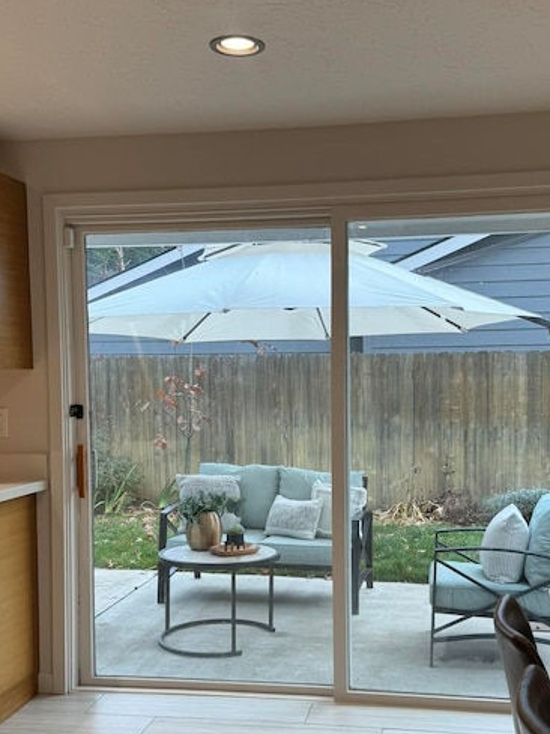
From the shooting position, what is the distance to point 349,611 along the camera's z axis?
356 centimetres

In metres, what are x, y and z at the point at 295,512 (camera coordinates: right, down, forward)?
(0.09, 0.63, 3.68)

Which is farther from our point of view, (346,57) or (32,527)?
(32,527)

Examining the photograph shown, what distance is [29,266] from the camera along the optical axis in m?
3.72

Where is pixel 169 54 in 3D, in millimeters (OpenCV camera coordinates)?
(-325, -956, 2732)

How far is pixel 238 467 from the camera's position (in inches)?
146

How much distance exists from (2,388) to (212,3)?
6.57 feet

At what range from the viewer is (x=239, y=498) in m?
3.73

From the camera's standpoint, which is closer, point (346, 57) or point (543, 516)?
point (346, 57)

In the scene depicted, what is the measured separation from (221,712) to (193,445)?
112 centimetres

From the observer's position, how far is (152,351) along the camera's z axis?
378 cm

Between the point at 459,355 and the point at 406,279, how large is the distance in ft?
1.26

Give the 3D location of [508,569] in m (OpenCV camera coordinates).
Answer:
(0.95, 0.82, 3.41)

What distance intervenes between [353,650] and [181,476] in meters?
1.06

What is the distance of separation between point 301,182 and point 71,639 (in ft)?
7.20

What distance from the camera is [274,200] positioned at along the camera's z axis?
11.7ft

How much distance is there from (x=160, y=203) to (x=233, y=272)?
1.36ft

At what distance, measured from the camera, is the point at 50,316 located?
3706 millimetres

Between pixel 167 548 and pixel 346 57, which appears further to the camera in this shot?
pixel 167 548

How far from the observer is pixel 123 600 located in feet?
12.5

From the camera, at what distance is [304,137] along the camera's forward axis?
3524 millimetres
